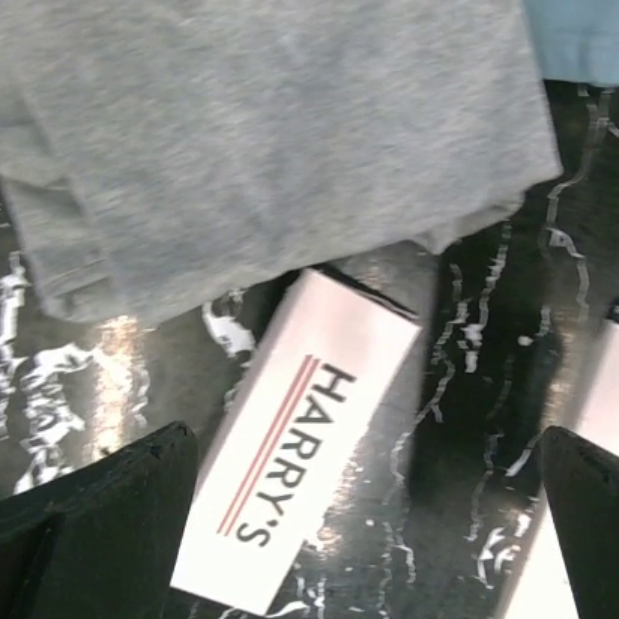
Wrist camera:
**Question:** Does moving the gripper forward 270 mm result in the fingertips stopping short of the cloth at x=190, y=150? (Y/N)
**Answer:** N.

**Question:** Would you say the cloth at x=190, y=150 sits to the left of the gripper? (Y/N)
**Answer:** Y.

